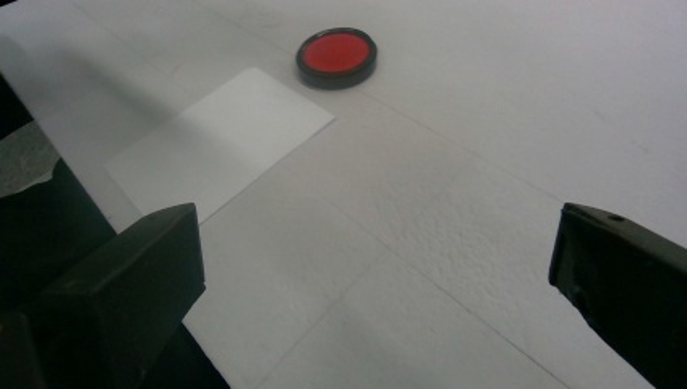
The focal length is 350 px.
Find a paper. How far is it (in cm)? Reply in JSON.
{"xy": [219, 149], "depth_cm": 26.2}
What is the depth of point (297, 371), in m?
0.173
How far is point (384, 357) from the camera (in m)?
0.173
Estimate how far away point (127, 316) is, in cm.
6.2
